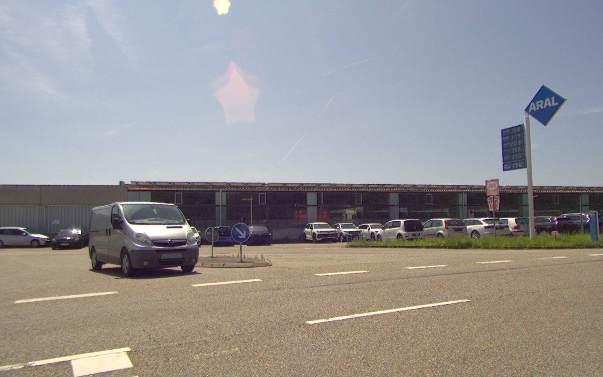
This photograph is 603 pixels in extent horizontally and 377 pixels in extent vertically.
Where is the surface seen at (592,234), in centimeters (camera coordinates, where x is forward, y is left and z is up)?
(2043, -1432, -223)

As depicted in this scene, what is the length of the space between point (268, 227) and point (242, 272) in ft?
85.0

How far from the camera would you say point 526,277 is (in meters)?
9.30

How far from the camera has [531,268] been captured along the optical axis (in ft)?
36.2

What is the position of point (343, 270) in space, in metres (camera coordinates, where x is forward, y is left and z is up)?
(10.17, -1.05, -2.01)

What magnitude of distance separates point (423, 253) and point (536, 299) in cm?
923

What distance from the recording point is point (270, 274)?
944 cm

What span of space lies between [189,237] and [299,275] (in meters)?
3.28

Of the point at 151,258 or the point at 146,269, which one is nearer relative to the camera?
the point at 151,258

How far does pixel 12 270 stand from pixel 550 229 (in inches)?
912

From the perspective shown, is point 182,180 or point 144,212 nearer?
point 144,212

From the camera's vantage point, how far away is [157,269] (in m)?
11.6

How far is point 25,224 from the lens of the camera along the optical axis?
101 feet

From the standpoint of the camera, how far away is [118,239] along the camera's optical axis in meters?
10.1

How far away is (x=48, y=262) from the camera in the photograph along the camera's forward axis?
14409 mm

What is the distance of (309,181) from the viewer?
37975 millimetres

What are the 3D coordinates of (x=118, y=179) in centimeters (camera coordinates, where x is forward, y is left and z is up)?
(3384, 1576, 72)

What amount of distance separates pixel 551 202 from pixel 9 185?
5199cm

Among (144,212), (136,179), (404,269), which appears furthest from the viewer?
(136,179)

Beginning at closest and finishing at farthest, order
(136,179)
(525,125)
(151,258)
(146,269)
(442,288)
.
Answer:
(442,288) → (151,258) → (146,269) → (525,125) → (136,179)

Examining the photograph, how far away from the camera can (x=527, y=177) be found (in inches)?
872

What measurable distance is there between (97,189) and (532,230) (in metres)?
31.2
